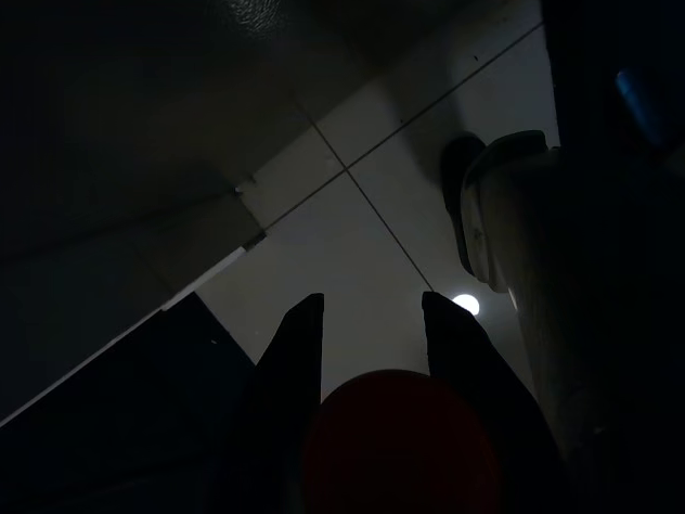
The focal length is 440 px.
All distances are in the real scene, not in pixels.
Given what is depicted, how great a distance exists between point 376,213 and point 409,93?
0.551 feet

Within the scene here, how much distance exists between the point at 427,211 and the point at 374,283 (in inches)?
5.24

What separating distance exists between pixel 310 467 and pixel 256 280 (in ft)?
2.05

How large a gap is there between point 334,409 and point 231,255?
0.48 metres

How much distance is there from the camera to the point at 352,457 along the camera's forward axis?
6.4 centimetres

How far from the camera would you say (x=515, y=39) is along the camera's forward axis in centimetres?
55.1

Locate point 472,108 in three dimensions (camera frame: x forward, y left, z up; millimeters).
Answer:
(577, -173, 197)

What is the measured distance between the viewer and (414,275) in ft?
2.15

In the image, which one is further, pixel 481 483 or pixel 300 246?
pixel 300 246

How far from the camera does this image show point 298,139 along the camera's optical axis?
0.61 m

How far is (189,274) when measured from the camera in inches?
16.25

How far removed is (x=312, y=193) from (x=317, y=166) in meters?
0.04

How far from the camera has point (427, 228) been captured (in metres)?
0.63

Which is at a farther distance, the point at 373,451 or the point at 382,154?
the point at 382,154

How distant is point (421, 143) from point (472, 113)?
0.251 ft

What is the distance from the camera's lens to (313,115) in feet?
1.77

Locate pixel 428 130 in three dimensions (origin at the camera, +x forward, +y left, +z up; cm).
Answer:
(59.2, -11.7, 17.2)

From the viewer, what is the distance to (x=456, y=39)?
0.55 meters

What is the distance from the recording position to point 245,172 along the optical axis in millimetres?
565

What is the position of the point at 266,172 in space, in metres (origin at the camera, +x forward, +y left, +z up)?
(0.629, 0.110, 0.122)

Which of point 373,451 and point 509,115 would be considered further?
point 509,115
